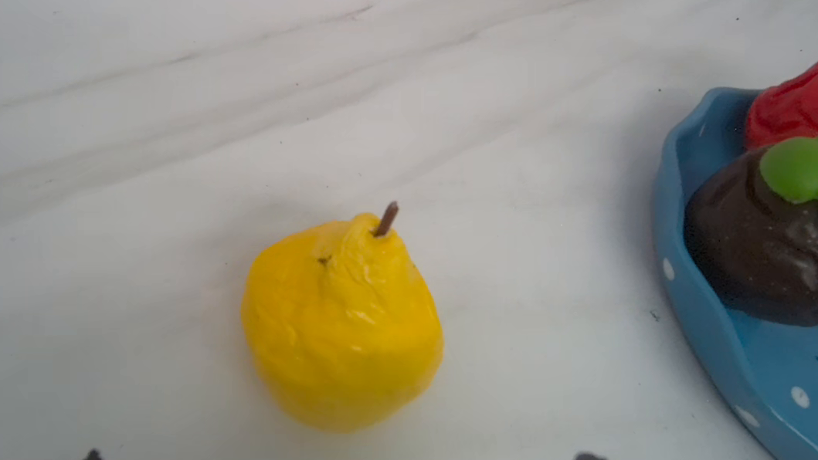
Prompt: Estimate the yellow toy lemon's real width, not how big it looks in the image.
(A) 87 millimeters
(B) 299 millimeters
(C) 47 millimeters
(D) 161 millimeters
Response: C

